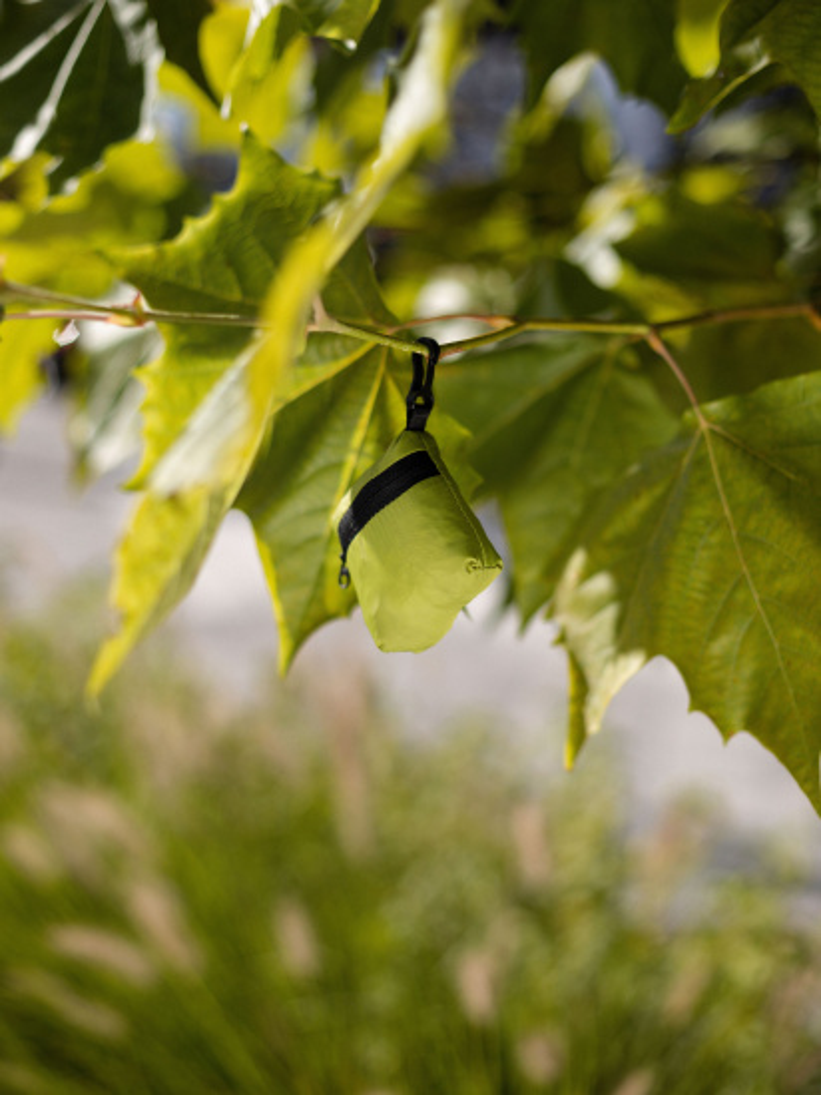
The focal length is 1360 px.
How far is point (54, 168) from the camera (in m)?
0.60
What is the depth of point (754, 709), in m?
0.54
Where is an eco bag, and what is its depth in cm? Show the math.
Position in the image: (411, 535)
Edge pixels: (411, 651), (419, 340)
Span in pixels = sqrt((419 - 411)^2 + (651 - 340)^2) = 311 px
True span ≈ 10.0 cm
Distance from the camera = focal length * true span / span in pixels = 1360 * 10.0 / 311 = 43.7 cm
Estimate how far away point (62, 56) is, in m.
0.61
